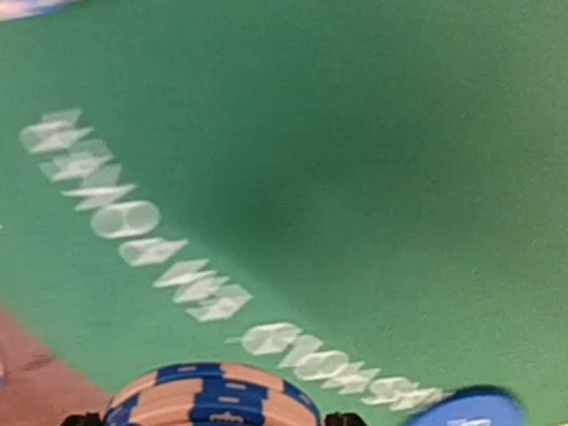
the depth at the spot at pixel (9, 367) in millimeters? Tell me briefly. Roughly 159 millimeters from the viewpoint.
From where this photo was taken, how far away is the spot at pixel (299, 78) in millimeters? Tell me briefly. Looks like 132 millimeters.
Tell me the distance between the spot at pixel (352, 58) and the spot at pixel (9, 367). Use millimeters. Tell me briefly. They're about 138 millimeters apart.
